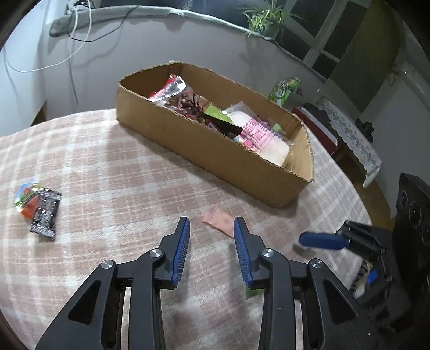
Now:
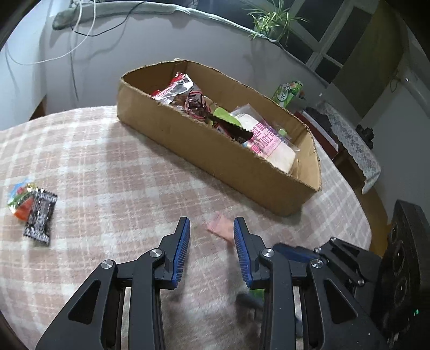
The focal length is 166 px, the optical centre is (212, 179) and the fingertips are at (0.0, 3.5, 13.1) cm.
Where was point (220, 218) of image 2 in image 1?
[215, 210]
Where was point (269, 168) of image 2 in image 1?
[260, 161]
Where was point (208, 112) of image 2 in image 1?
[200, 111]
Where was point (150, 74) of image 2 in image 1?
[146, 77]
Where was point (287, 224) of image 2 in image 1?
[284, 216]
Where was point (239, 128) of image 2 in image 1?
[229, 124]
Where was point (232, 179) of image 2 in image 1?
[226, 174]
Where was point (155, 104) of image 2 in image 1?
[150, 106]
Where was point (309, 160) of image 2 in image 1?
[303, 153]
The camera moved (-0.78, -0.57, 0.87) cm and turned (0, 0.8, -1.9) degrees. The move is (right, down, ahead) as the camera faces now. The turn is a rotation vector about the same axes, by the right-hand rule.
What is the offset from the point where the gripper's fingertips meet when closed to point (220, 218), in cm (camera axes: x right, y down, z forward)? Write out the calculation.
Same point in image 1: (215, 210)
Lens distortion: small
Without the rotation = (215, 210) rotated by (0, -0.8, 1.9) degrees = (212, 210)
Parallax in x = 212 − 220 = -8 px, too small to triangulate
Estimated depth ≈ 16.1 cm
Right of the camera = (x − centre x) × depth / focal length = (220 − 212) × 16.1 / 166 = 0.8 cm
Down from the camera = (y − centre y) × depth / focal length = (218 − 179) × 16.1 / 166 = 3.8 cm
From the fingertips = (right, down, depth) − fingertips = (0.8, 3.8, 16.1) − (0.0, 3.5, 13.1) = (0.8, 0.3, 3.0) cm
Between the fingers? no
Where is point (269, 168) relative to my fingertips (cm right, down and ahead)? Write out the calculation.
Same point in image 1: (260, 161)
Lens distortion: too large to triangulate
Estimated depth ≈ 13.7 cm
Right of the camera ≈ 5.0 cm
Down from the camera ≈ -1.0 cm
From the fingertips = (right, down, depth) − fingertips = (5.0, -1.0, 13.7) − (0.0, 3.5, 13.1) = (5.0, -4.5, 0.6) cm
Between the fingers? no
